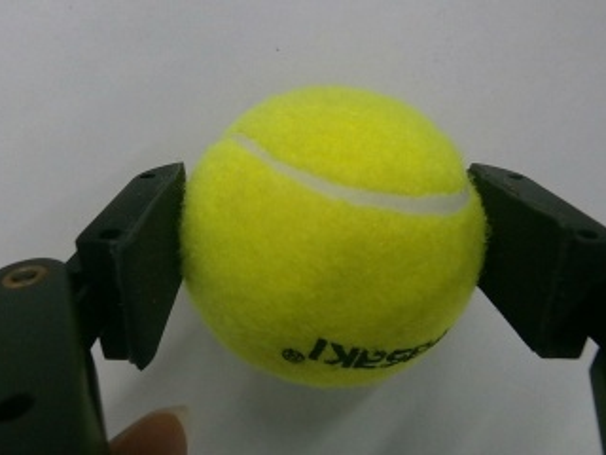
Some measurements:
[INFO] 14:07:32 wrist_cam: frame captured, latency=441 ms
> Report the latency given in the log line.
The logged latency is 441 ms.
> What depth would a depth sensor at the camera report for the surface at (339, 114), in mm? Number only.
88
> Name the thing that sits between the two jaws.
A tennis ball
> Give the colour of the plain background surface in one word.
White
> I want to know how far the surface at (444, 289) is from the tennis ball near (332, 236). (Unit: mm) Number only.
26
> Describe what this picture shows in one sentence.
A yellow-green tennis ball is between two black gripper jaws against a plain white surface, with a fingertip visible at the bottom left.
